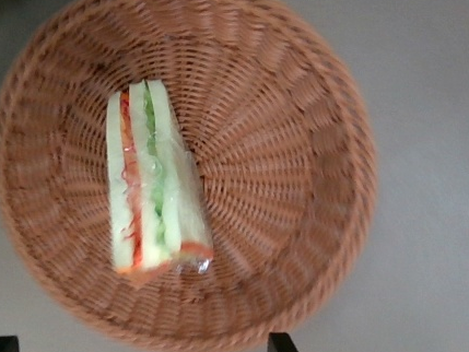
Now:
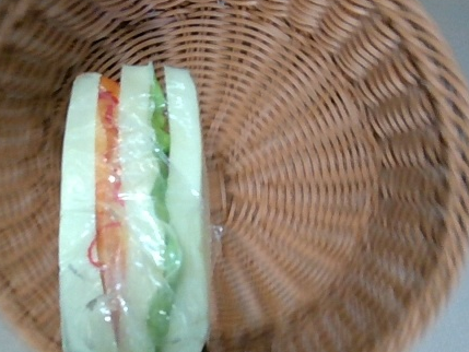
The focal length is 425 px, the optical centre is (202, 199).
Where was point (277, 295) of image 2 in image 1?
[258, 248]
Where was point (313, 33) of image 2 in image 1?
[238, 45]
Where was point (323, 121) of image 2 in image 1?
[261, 107]
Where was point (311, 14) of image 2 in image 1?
[232, 33]
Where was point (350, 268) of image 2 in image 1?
[306, 215]
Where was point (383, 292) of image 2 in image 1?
[330, 227]
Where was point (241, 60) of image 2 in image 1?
[192, 74]
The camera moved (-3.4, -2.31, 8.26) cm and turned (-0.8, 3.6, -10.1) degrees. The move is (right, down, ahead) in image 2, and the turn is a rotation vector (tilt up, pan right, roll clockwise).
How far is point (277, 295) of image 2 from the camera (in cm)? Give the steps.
In image 1: (258, 248)
Lens distortion: small
Without the rotation = (258, 248) rotated by (0.8, -3.6, 10.1) degrees = (222, 248)
Disparity in x = 222 - 277 = -55 px
Pixels from centre = 222 - 202 = 20 px
Depth = (focal length * move right - pixels from centre * move ahead) / disparity = (425 * (-3.4) - 20 * 8.26) / (-55) = (-1445 - 165.2) / (-55) = -1610.2 / (-55) = 29.3 cm
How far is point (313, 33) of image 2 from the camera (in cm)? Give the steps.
In image 1: (238, 45)
Lens distortion: small
Without the rotation = (238, 45) rotated by (0.8, -3.6, 10.1) degrees = (238, 45)
Disparity in x = 238 - 313 = -75 px
Pixels from centre = 238 - 202 = 36 px
Depth = (focal length * move right - pixels from centre * move ahead) / disparity = (425 * (-3.4) - 36 * 8.26) / (-75) = (-1445 - 297.36) / (-75) = -1742.36 / (-75) = 23.2 cm
